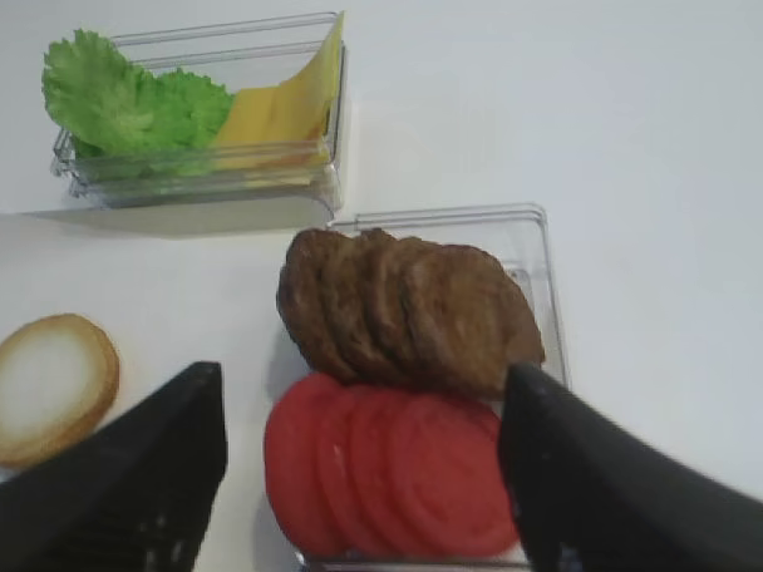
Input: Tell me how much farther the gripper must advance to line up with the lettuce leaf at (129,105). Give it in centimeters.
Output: Approximately 37.4 centimeters.
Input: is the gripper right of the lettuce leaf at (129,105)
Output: Yes
